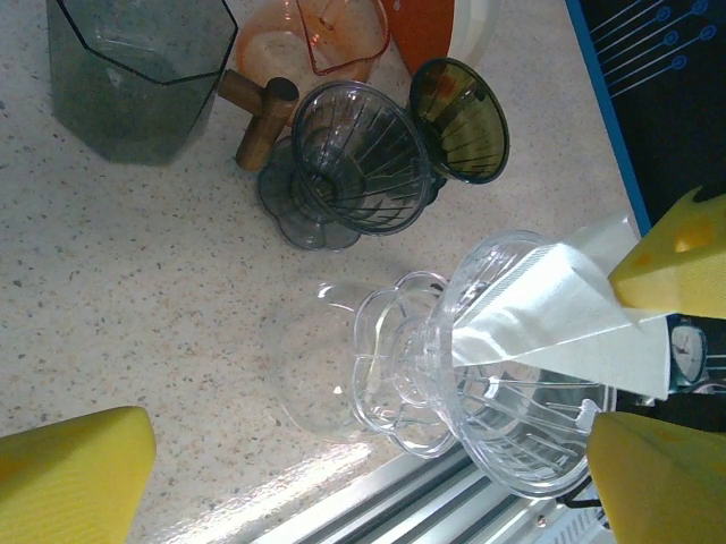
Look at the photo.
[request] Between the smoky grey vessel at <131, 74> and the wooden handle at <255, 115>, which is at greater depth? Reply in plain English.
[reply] That would be the wooden handle.
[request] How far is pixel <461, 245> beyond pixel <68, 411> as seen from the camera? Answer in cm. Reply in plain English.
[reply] It's 19.3 cm deeper.
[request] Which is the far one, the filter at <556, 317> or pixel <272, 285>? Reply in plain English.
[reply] Looks like pixel <272, 285>.
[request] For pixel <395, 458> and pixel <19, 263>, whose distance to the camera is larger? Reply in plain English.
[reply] That's pixel <395, 458>.
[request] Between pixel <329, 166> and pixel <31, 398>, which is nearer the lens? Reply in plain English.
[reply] Pretty sure it's pixel <31, 398>.
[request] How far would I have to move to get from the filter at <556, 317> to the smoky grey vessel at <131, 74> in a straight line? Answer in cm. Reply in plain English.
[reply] 21.1 cm
